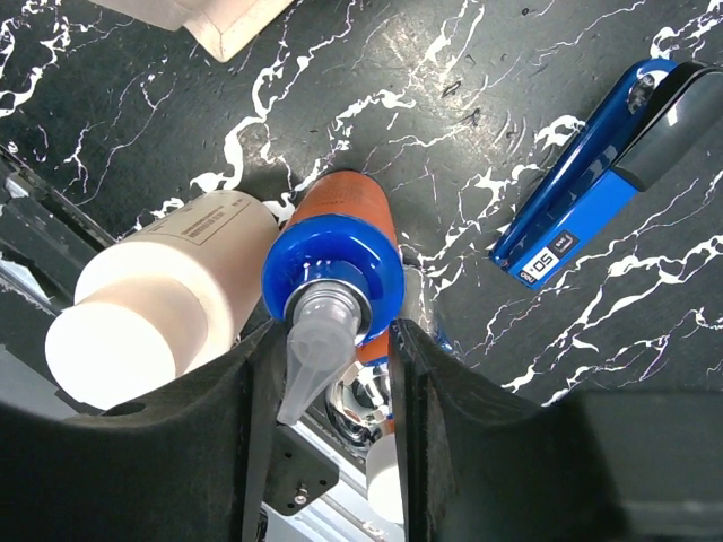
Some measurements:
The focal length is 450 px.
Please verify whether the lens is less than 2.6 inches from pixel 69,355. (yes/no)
no
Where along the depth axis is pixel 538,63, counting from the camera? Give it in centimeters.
26.2 centimeters
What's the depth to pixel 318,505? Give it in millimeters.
395 millimeters
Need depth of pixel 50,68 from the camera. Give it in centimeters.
26.7 centimeters
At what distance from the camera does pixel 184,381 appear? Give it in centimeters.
8.8 centimeters
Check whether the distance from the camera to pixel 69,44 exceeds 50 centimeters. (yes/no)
no
